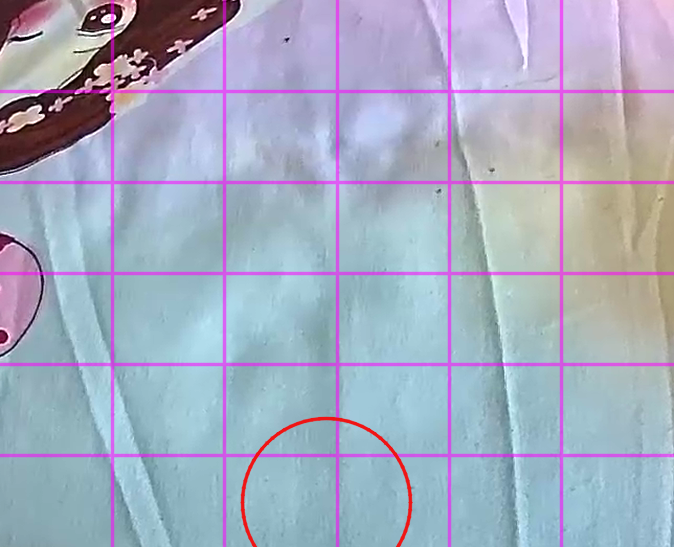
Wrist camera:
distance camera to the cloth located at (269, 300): 19.0cm
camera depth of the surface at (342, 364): 17.8cm
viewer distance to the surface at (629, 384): 16.9cm
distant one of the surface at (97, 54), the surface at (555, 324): the surface at (97, 54)
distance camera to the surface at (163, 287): 19.5cm
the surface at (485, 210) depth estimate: 20.3cm
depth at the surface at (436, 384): 17.4cm
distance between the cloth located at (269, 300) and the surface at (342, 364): 3.0cm
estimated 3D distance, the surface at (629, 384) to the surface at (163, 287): 14.3cm
